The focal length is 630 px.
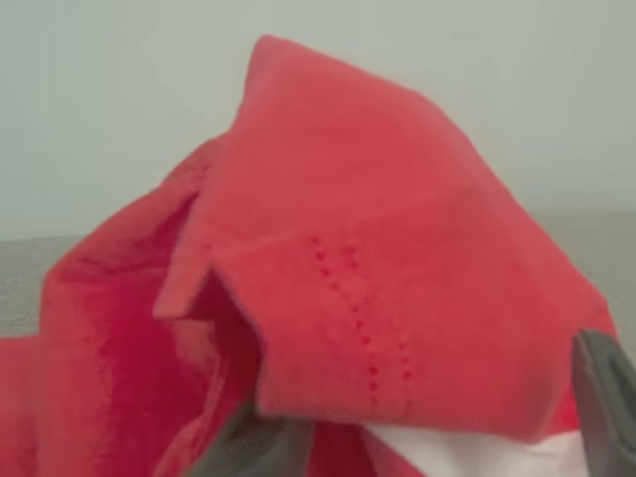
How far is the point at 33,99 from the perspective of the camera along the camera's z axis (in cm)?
48.7

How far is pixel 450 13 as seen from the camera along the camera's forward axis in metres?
0.534

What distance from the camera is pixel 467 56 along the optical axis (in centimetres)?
55.8

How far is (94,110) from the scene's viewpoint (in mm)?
506

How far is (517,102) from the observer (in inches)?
23.69

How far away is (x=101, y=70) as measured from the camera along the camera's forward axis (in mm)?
492

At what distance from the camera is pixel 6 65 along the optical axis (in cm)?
46.8

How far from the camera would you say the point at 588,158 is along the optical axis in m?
0.644

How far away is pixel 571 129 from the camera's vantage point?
63.0 centimetres
